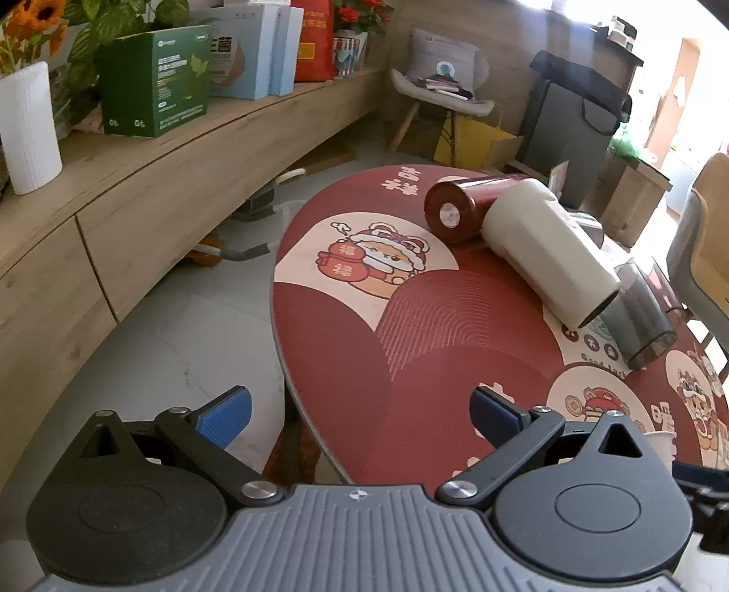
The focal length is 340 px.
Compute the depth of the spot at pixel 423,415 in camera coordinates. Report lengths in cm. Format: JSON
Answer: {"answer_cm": 19.4}
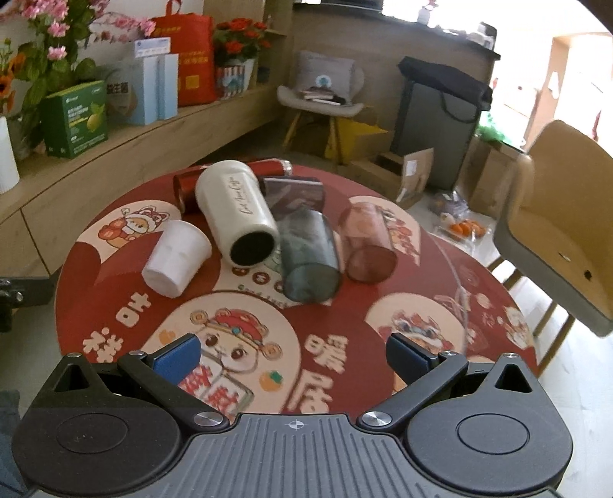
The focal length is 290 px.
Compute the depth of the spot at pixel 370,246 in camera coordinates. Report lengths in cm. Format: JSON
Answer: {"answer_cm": 30.8}
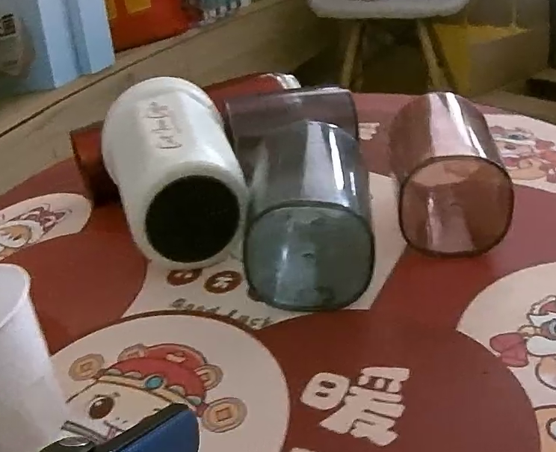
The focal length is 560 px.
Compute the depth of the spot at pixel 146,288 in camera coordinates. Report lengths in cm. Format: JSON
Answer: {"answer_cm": 30.9}
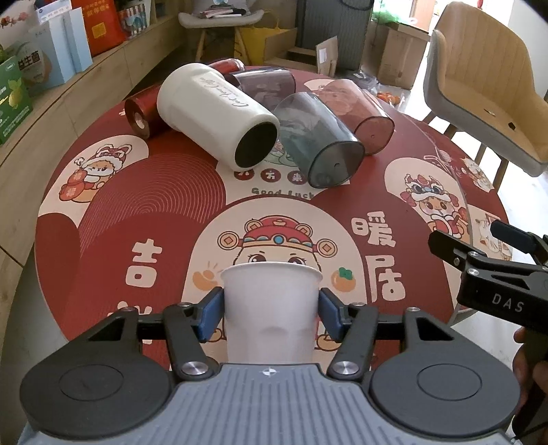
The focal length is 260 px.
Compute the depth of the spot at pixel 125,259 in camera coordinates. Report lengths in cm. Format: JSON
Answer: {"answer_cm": 19.6}
